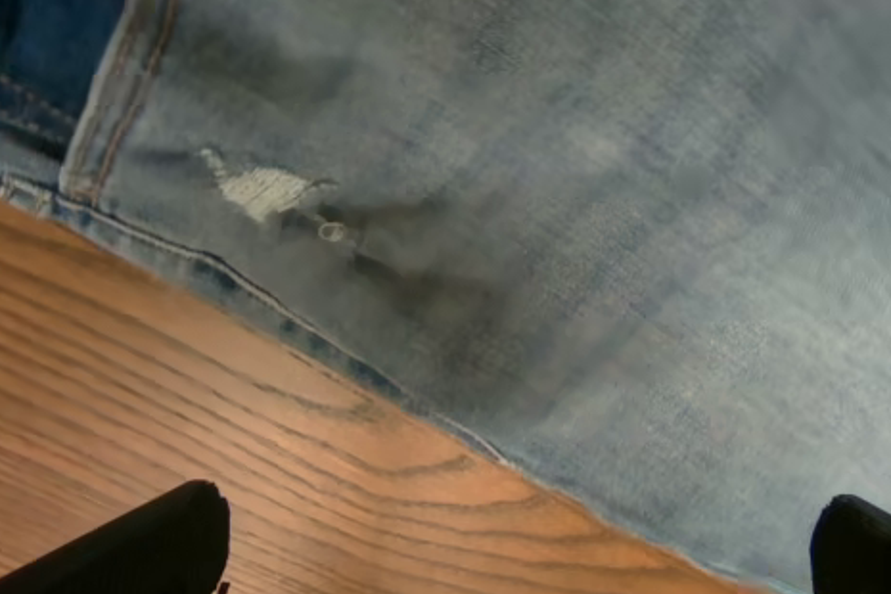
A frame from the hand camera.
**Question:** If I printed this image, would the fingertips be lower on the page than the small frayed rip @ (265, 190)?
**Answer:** yes

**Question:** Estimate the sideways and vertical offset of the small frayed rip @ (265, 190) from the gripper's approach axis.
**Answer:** left by 3.0 in, up by 0.8 in

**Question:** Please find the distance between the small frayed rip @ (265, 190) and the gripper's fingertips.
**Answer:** ~5.2 in

